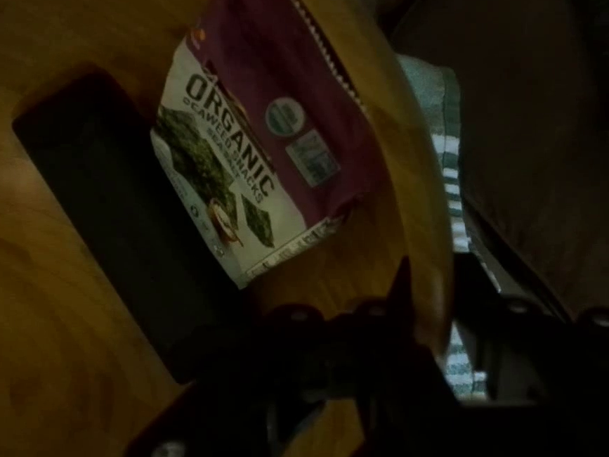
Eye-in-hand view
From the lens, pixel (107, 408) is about 10in away.
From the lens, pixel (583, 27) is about 17in away.
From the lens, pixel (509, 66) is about 19in away.
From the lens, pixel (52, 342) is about 10in away.
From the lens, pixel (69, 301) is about 10in away.
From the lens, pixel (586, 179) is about 18in away.
